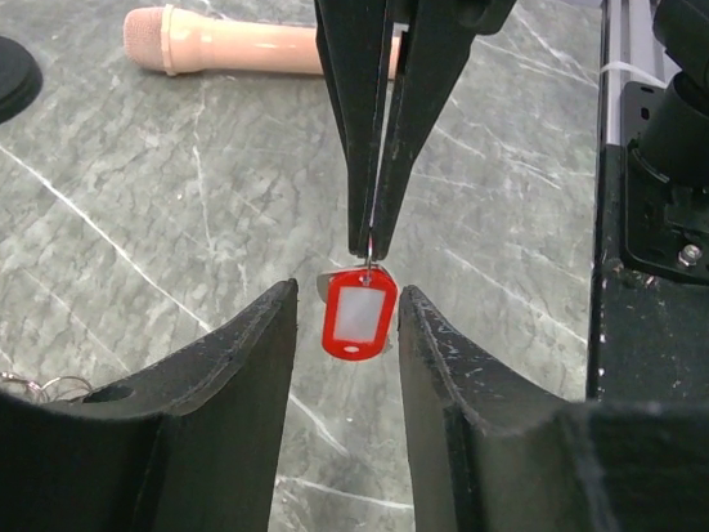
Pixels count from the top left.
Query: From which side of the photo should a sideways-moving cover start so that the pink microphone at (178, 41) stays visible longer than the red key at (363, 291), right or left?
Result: right
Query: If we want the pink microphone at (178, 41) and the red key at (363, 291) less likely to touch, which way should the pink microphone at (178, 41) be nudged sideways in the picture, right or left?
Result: left
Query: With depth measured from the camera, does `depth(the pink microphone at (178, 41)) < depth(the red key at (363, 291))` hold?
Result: no
